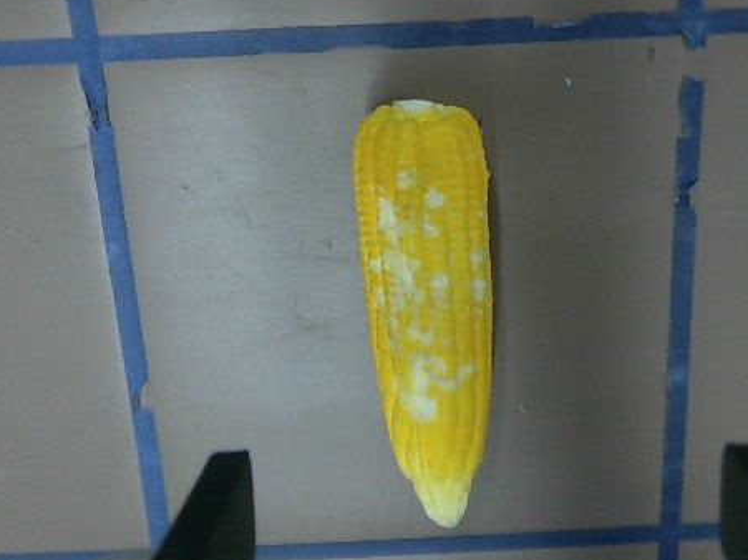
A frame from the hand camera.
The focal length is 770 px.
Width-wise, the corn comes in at 4.6 centimetres.
